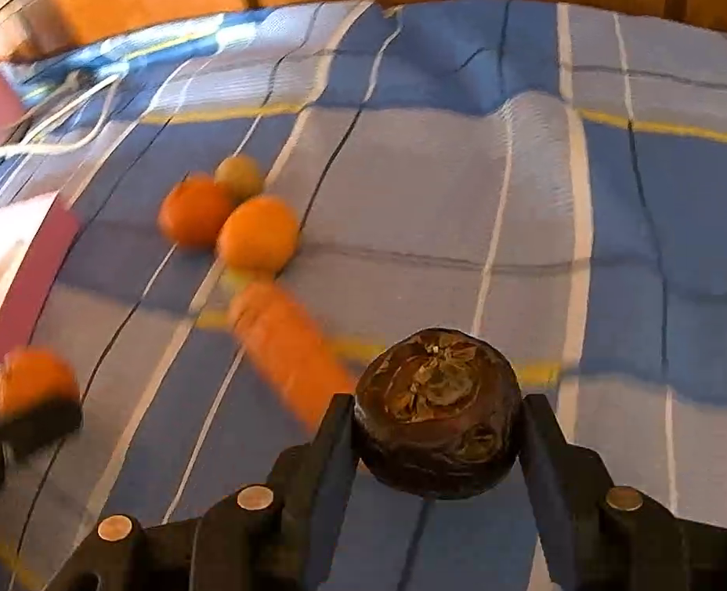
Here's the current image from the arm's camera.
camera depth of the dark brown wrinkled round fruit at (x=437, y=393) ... 4.1 in
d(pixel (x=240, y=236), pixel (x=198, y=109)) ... 7.6 in
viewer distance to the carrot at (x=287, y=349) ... 6.8 in
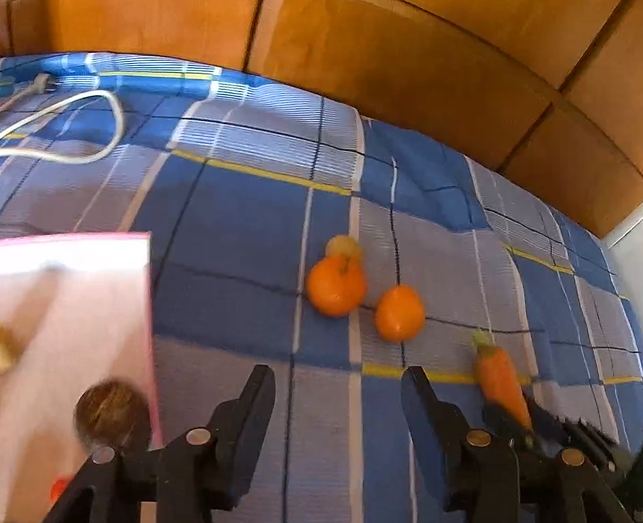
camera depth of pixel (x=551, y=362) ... 9.8 in
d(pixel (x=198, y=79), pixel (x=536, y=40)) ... 16.3 in
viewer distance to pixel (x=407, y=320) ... 8.3 in
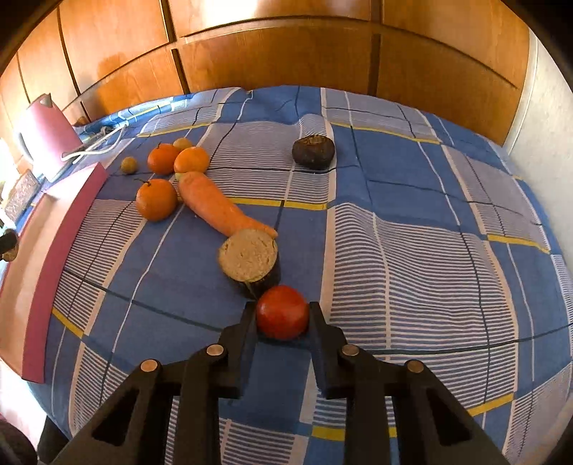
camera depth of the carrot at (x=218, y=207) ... 6.2 in
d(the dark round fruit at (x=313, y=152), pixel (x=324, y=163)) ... 0.6 in
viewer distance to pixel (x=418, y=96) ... 11.6 in
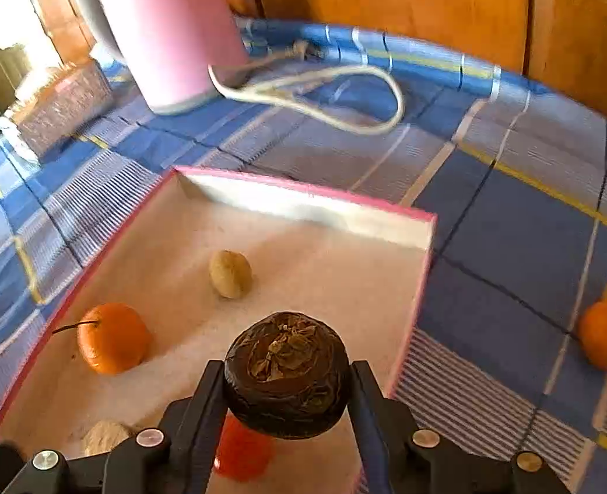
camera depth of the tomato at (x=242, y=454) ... 5.1 in
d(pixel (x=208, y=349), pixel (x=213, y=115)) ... 10.7 in
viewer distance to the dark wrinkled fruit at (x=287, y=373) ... 4.0 in
